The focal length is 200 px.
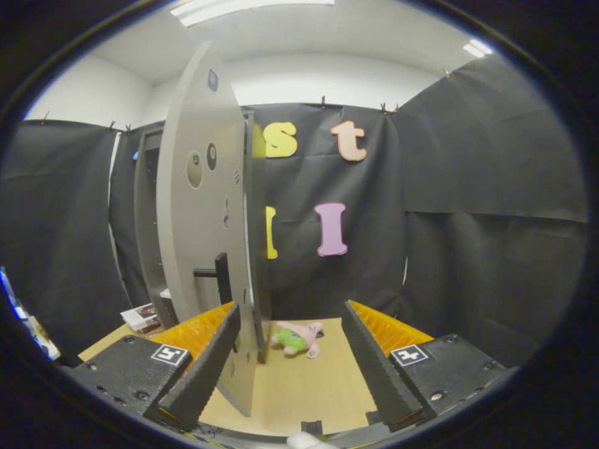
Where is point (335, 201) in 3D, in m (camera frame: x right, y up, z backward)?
(0.186, 0.139, -1.039)

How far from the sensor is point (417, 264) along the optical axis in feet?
3.113

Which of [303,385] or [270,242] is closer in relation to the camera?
[303,385]

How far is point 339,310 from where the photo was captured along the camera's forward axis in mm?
1078

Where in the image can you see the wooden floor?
(307, 386)

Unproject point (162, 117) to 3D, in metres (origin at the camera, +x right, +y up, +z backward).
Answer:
(-1.004, 0.941, -1.065)

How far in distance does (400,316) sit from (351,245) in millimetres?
619

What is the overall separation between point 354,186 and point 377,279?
1.986 feet

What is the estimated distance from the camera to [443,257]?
76.0 cm

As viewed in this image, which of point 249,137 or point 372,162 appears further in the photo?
point 372,162

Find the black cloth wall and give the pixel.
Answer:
(445, 219)

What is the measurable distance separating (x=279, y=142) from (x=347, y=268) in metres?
0.861

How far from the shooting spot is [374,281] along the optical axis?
106.7cm

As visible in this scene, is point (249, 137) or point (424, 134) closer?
point (249, 137)

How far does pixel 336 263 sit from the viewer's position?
1.054 meters

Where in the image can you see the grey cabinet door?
[205,237]

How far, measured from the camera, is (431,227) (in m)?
0.846

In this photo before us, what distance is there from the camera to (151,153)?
520 millimetres

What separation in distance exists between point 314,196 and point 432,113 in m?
0.815

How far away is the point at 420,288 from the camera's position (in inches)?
35.22

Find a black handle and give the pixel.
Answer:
[220, 277]
